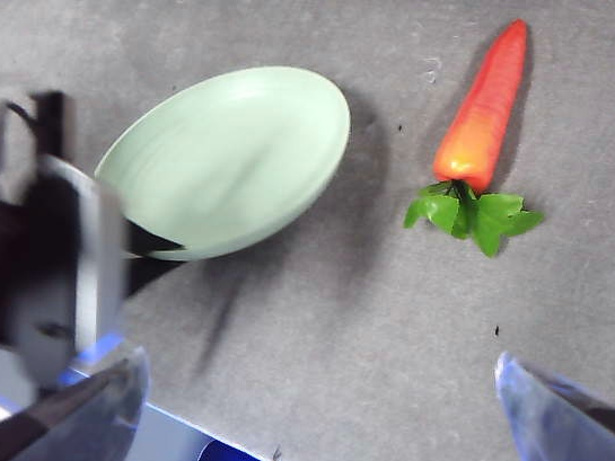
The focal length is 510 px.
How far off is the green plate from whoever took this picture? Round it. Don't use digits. thirty-nine centimetres
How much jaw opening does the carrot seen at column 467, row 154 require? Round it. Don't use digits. three centimetres
